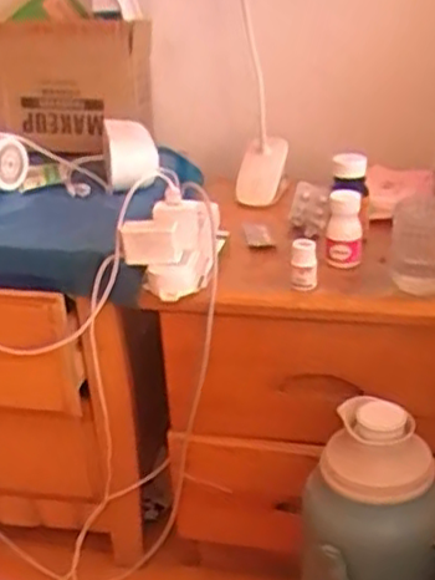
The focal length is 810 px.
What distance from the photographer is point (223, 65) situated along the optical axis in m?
1.107

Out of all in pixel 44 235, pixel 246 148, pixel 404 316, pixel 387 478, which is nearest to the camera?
pixel 387 478

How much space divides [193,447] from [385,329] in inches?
11.63

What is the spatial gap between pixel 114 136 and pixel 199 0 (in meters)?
0.217

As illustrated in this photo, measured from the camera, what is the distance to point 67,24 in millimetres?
1189

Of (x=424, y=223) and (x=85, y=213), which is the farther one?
(x=85, y=213)

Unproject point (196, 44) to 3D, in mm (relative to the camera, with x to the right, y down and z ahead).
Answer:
(-27, -330, 1121)

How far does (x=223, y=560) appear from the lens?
1.101 meters

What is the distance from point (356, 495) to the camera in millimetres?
775

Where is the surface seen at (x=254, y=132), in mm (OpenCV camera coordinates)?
(50, -211, 1112)

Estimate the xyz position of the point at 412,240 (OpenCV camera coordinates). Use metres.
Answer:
(0.203, -0.051, 0.844)

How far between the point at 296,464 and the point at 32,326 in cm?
34.7

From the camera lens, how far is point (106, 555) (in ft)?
3.779

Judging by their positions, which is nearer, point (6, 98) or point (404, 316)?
point (404, 316)

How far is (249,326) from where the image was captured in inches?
35.59

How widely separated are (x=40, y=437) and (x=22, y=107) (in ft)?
1.599

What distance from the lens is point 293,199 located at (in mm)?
1076

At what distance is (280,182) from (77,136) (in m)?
0.304

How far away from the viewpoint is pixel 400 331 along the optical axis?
2.784 feet

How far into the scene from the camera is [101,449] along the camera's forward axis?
1.039 meters

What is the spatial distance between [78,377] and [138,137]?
31.2 cm

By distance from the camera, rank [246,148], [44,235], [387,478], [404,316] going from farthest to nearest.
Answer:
[246,148] → [44,235] → [404,316] → [387,478]

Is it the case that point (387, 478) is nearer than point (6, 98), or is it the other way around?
point (387, 478)
